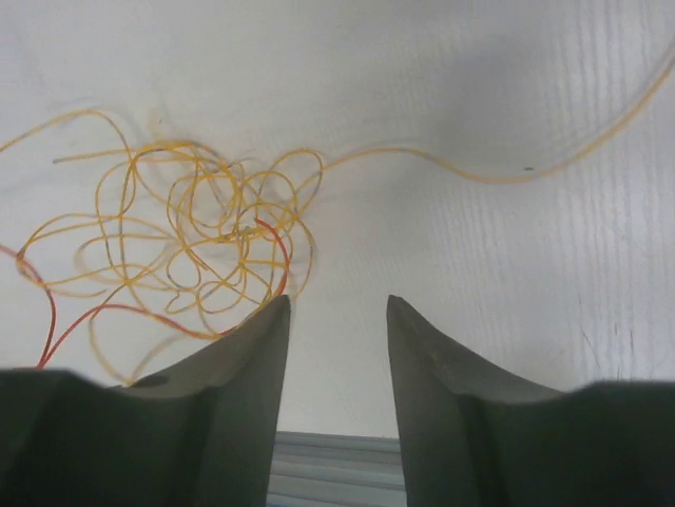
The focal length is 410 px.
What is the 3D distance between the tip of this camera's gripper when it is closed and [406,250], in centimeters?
10.9

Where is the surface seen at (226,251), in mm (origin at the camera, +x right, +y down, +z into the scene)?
(-81, -1, 293)

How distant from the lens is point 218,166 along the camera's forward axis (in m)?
0.267

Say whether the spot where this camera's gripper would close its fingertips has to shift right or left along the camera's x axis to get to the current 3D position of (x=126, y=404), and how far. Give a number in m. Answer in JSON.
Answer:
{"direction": "left", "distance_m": 0.020}

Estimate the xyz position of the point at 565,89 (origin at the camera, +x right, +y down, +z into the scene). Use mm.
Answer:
(105, -76, 190)

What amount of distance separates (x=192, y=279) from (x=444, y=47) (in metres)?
0.235

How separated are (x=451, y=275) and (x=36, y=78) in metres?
0.316

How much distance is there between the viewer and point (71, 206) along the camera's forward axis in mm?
329

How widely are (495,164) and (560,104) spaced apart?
0.128 feet

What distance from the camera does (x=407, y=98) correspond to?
0.701 ft

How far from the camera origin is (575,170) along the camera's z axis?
0.202 meters

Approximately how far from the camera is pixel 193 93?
0.252 metres

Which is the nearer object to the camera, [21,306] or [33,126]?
[33,126]

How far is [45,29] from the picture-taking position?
26.9cm

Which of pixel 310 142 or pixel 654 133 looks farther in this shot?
pixel 310 142

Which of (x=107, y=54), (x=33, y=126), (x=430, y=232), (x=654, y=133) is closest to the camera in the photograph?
(x=654, y=133)

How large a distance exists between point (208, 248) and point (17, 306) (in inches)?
10.87

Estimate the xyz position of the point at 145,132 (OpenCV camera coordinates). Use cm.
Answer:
(-13.2, -8.2, 27.6)

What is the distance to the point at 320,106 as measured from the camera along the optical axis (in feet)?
0.755

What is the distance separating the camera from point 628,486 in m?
0.029

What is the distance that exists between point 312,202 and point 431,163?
7.6 cm

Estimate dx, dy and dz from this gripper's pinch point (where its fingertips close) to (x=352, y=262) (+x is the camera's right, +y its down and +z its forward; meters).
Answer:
(0.010, -0.012, 0.114)

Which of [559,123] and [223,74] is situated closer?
[559,123]

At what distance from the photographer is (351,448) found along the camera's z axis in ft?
1.100

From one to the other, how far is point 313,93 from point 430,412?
197 millimetres

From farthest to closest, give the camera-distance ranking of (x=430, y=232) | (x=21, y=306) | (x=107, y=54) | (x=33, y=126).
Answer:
1. (x=21, y=306)
2. (x=33, y=126)
3. (x=107, y=54)
4. (x=430, y=232)

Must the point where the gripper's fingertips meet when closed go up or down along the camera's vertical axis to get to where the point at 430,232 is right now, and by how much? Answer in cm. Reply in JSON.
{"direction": "up", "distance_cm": 3.0}
